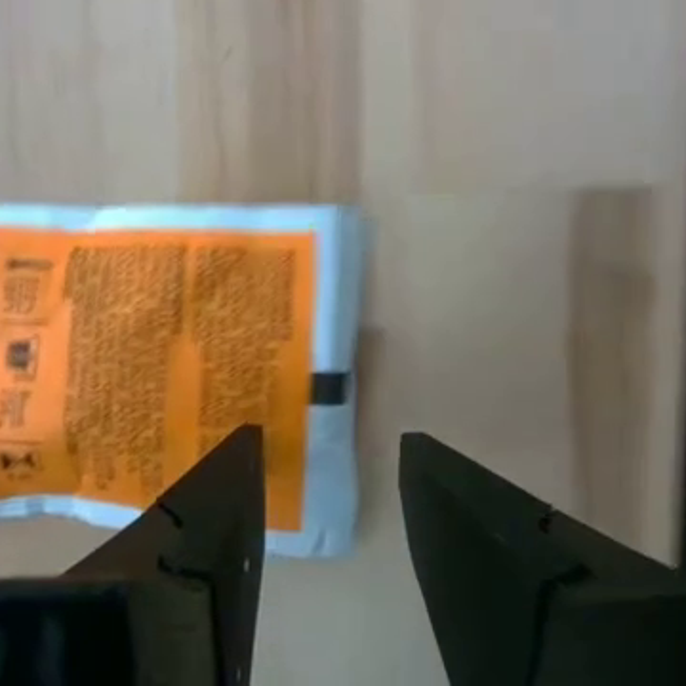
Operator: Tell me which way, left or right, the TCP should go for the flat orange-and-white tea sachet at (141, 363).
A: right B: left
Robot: B
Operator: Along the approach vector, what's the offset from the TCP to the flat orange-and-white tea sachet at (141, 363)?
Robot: 1.4 centimeters
